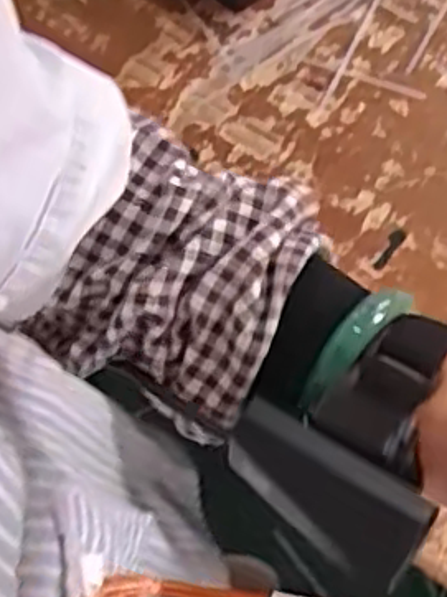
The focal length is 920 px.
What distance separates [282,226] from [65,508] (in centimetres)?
16.4

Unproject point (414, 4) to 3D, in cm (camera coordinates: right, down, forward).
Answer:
(14.8, -22.8, 69.7)

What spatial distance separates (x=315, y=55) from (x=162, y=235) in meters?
0.391

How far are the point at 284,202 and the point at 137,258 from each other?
0.189ft

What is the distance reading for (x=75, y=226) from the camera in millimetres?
333

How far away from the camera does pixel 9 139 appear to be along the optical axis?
293mm

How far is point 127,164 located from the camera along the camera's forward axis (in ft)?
1.131

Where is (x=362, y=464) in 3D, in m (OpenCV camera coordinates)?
(0.044, 0.052, 0.292)

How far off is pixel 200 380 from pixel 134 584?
0.240ft

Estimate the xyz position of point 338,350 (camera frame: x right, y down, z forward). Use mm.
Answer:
(41, 18, 323)

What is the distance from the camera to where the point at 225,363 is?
33.0 cm

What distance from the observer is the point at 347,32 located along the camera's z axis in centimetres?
68.8

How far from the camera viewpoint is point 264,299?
328 millimetres

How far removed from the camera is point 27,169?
0.307 meters

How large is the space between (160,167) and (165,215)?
0.026m

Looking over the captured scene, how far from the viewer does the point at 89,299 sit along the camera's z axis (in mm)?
354

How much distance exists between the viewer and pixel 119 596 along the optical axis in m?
0.297
